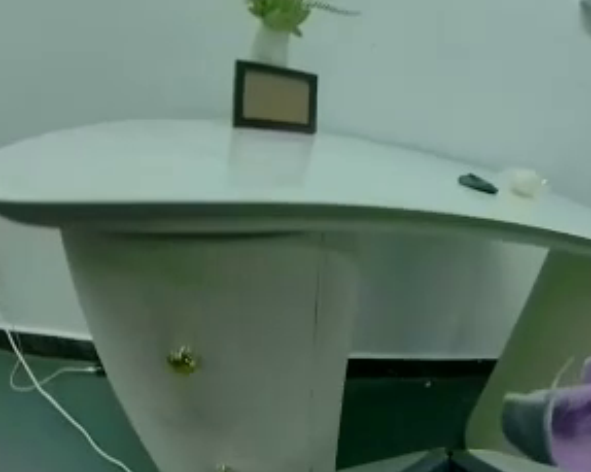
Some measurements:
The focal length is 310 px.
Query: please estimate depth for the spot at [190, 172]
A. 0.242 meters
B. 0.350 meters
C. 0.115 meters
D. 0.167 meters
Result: A
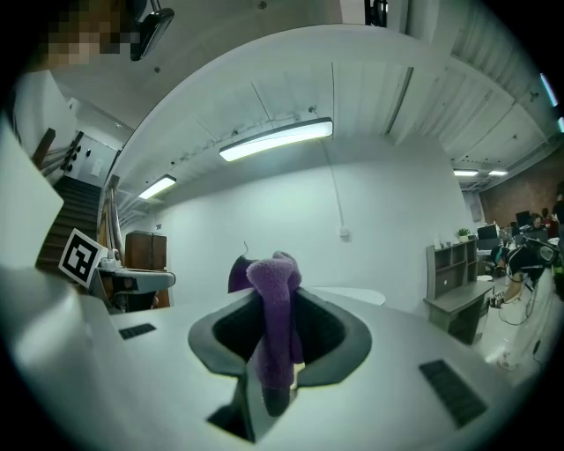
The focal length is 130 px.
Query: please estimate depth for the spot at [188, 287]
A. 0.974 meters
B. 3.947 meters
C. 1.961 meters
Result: C
